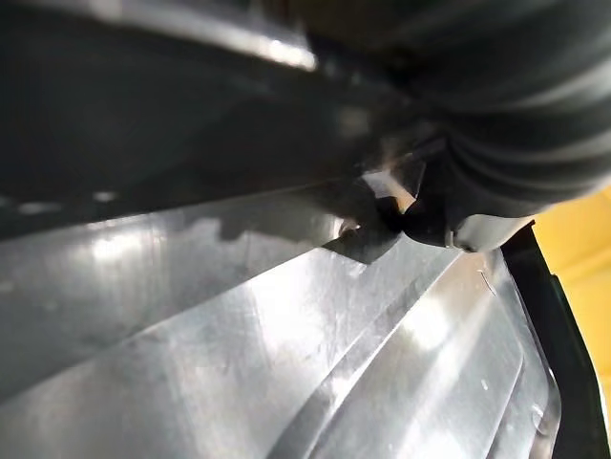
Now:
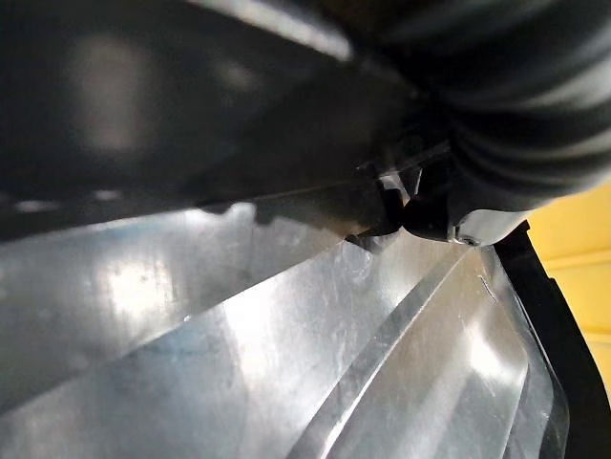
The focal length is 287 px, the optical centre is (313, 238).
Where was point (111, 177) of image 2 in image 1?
on the gripper
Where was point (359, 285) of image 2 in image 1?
moved
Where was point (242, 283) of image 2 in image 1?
moved
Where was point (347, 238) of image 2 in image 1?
moved
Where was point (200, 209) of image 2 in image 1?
moved
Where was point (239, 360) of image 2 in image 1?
moved
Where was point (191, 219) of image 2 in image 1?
moved
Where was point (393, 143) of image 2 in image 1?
on the gripper
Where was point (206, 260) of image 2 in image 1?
moved
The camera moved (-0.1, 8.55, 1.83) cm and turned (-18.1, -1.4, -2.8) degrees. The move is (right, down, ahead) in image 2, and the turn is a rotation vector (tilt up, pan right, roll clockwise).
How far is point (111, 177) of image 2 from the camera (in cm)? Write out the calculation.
Match in image 1: it moves with the camera, so can't triangulate
Depth by eye: about 5.0 cm
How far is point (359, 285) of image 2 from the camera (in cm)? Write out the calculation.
Match in image 1: it moved, so can't triangulate
Depth by eye: about 9.6 cm
